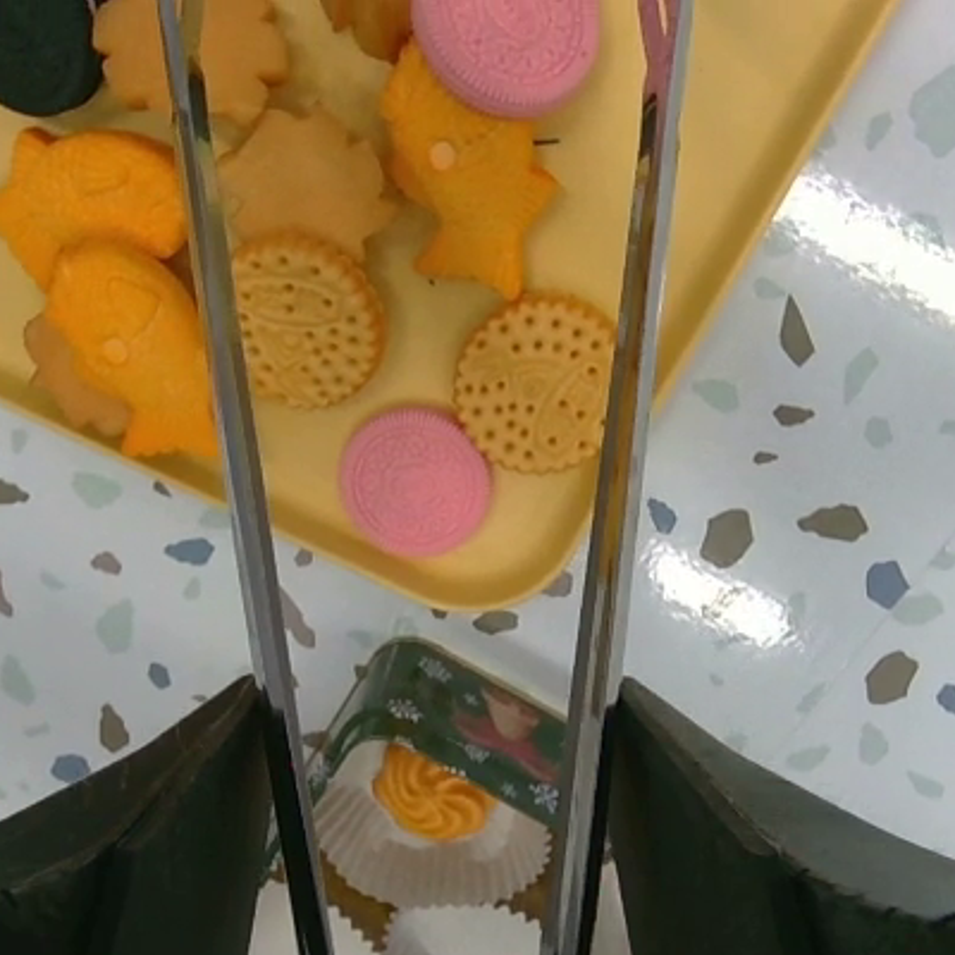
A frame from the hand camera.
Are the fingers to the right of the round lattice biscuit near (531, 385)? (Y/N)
N

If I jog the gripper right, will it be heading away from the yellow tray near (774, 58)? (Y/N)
N

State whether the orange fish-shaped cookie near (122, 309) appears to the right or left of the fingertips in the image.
left

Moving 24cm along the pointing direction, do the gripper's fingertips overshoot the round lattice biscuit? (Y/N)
Y

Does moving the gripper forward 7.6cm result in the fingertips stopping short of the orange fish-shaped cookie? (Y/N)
Y

